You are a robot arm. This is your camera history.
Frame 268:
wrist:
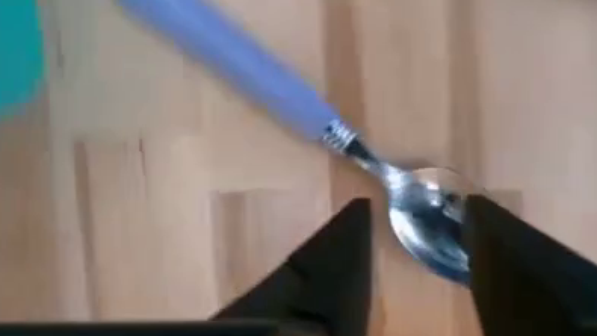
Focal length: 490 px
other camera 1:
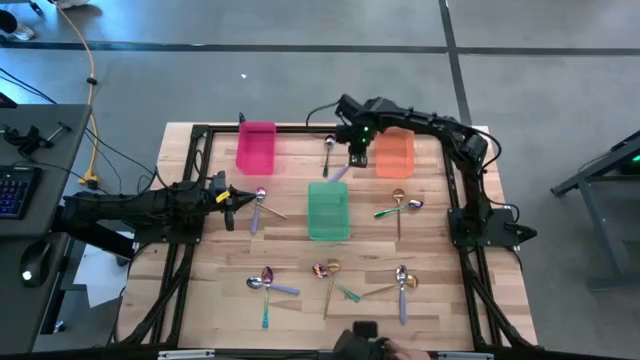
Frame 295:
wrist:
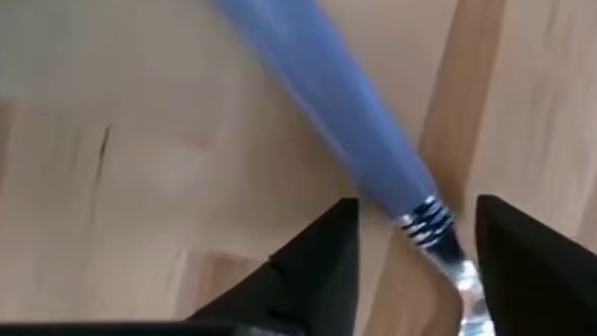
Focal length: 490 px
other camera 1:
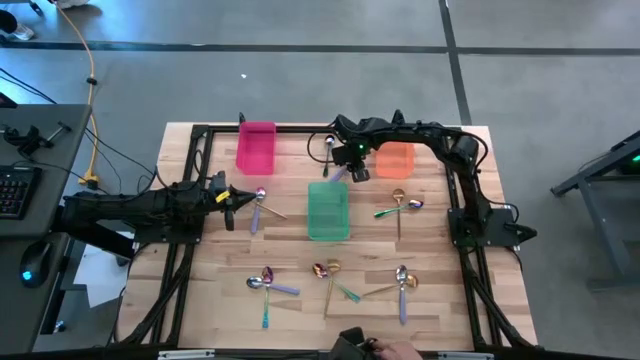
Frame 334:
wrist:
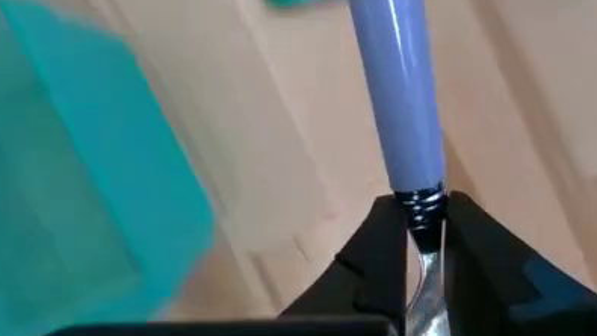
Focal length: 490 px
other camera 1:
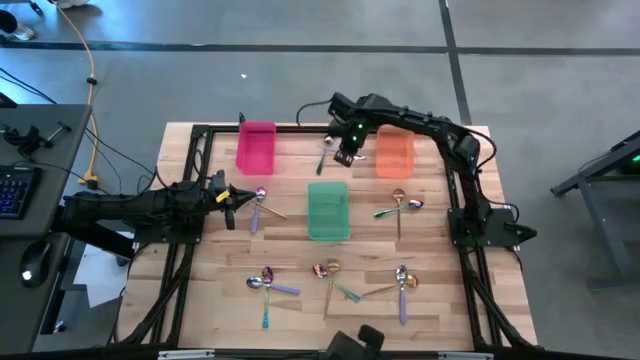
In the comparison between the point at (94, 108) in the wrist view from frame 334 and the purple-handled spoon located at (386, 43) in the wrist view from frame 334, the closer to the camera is the purple-handled spoon located at (386, 43) in the wrist view from frame 334.
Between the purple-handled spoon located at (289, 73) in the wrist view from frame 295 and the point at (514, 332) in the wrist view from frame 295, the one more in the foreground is the point at (514, 332) in the wrist view from frame 295.
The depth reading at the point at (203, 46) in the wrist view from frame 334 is 23cm.
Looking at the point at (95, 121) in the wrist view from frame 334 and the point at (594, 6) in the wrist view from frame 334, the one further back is the point at (95, 121) in the wrist view from frame 334.
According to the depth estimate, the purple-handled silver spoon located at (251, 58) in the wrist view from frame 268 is 17cm from the camera.
